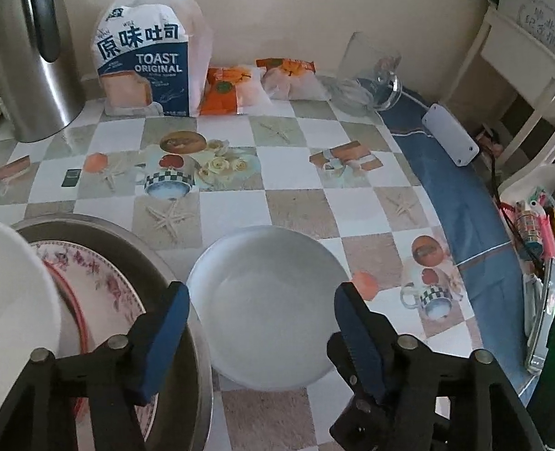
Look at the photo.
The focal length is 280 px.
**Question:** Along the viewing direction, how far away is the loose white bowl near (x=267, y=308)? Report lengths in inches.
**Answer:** 8.1 in

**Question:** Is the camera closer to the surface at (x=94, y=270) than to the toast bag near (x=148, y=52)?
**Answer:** Yes

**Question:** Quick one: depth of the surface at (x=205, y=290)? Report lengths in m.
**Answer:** 0.187 m

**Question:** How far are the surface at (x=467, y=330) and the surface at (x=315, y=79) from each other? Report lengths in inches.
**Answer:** 15.6 in

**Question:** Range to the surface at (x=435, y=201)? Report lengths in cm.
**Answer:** 34.4 cm

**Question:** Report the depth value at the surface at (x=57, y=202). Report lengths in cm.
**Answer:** 22.8 cm

